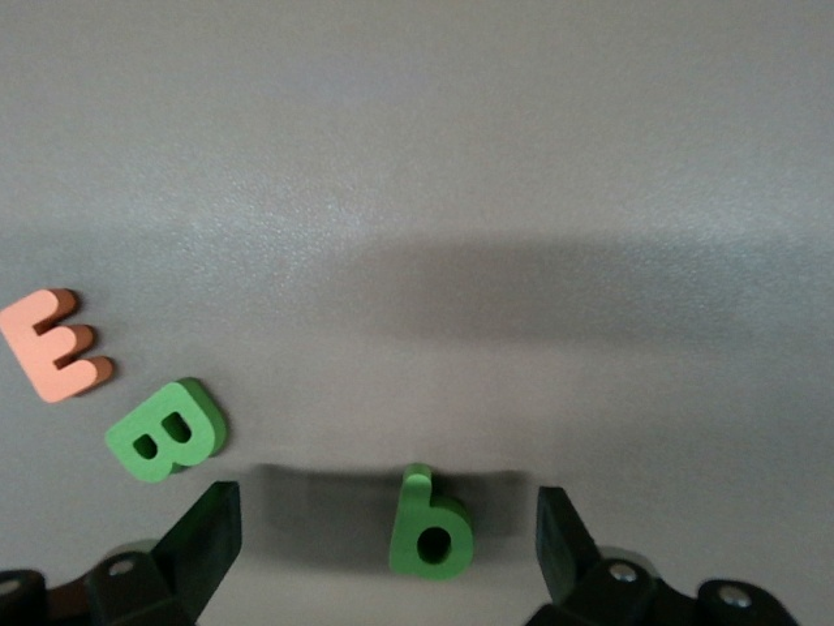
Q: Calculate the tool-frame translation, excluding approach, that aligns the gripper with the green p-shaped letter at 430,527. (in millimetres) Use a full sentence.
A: 13 mm to the right and 4 mm down should do it.
